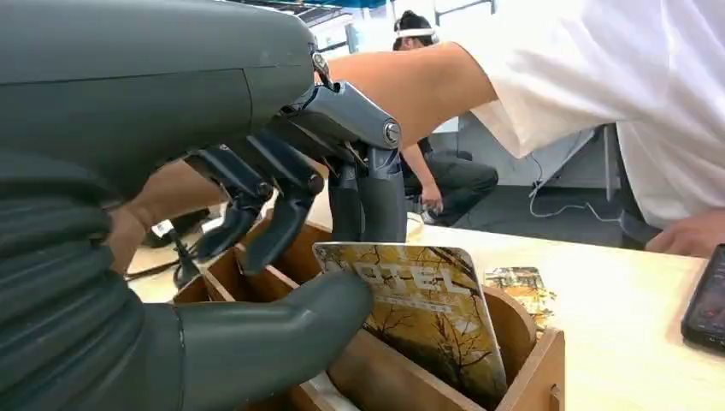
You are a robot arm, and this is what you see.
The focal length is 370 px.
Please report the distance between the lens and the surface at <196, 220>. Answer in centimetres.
approx. 77.5 centimetres

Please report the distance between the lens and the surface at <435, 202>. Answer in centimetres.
approx. 176.1 centimetres

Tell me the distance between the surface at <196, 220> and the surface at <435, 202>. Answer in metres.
approx. 1.208 metres

